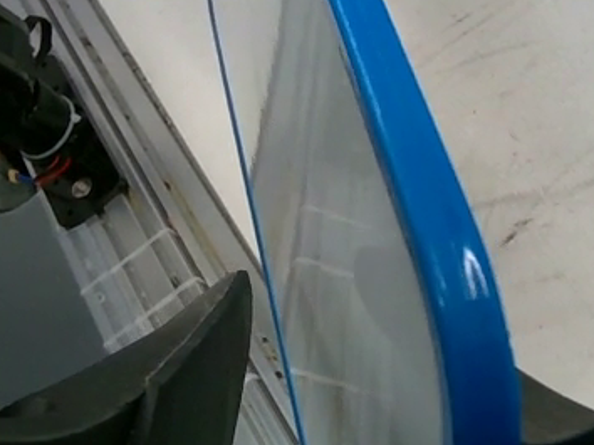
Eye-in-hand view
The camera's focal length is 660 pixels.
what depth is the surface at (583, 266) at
42.1 centimetres
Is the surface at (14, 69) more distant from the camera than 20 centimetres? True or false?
True
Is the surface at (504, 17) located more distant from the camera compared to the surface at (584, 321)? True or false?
True
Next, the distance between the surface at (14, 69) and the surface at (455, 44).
34.9 centimetres
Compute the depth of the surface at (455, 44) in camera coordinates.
52.0 centimetres
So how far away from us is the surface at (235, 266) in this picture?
52.3 centimetres
